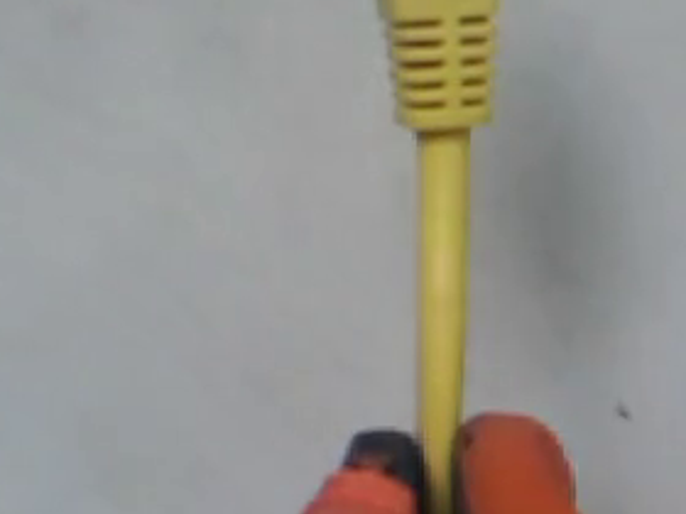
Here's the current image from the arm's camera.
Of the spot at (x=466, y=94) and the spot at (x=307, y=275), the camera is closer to the spot at (x=466, y=94).
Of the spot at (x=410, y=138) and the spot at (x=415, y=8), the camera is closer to the spot at (x=415, y=8).
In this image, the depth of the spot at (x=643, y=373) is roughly 172 millimeters.
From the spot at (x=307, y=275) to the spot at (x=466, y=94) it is 63 millimeters.
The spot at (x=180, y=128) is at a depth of 162 millimeters.
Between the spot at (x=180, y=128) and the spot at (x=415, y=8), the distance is 61 millimeters.
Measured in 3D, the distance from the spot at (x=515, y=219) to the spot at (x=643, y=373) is 30 millimeters.
